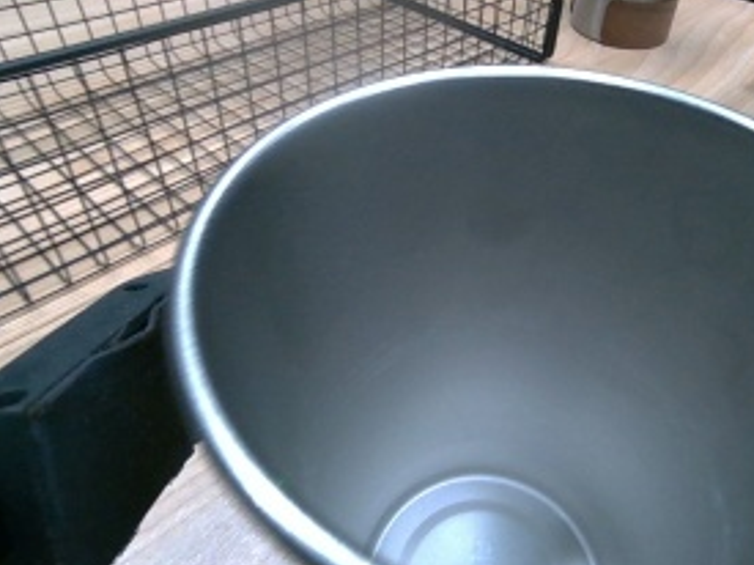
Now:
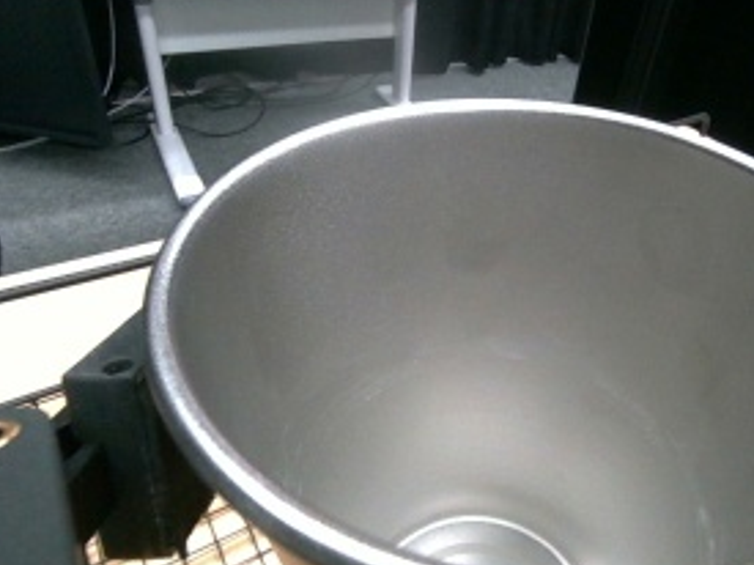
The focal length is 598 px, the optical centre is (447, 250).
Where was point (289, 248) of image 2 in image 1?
moved
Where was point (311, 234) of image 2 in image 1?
moved
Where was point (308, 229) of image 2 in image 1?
moved
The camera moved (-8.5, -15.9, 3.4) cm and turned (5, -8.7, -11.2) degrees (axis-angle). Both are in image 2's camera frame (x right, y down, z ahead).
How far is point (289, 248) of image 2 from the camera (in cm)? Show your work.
Same point in image 1: it moved, so can't triangulate
Estimated depth: about 8.4 cm
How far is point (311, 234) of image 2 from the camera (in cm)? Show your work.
Same point in image 1: it moved, so can't triangulate
Estimated depth: about 8.7 cm
